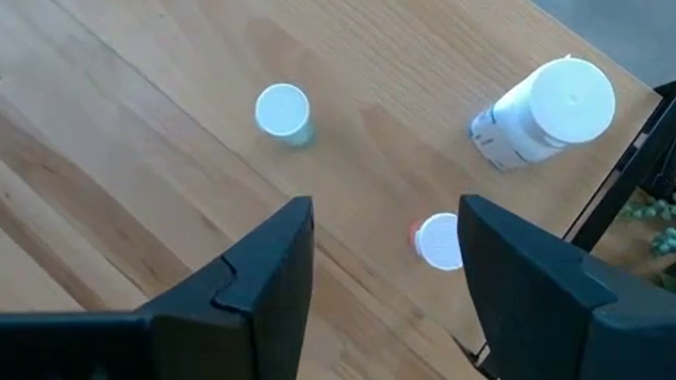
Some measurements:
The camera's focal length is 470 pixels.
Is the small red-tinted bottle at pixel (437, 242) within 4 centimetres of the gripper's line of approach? nope
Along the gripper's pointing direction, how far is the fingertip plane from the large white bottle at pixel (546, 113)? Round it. 10 centimetres
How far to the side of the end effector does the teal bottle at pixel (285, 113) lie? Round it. left: 4 centimetres
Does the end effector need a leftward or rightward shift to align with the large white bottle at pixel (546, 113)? right
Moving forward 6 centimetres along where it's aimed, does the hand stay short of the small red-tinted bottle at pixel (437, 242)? yep
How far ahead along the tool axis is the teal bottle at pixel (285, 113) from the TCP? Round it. 12 centimetres
